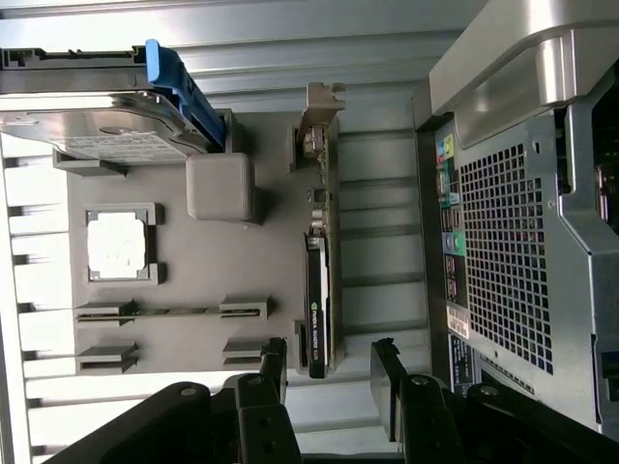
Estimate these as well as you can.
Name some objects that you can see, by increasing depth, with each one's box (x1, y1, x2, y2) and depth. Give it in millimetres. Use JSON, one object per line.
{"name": "gray square block", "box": [186, 153, 255, 221], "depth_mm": 167}
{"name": "hard drive", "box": [0, 41, 225, 165], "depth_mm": 170}
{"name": "gray fixture board", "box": [68, 113, 319, 373], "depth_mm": 308}

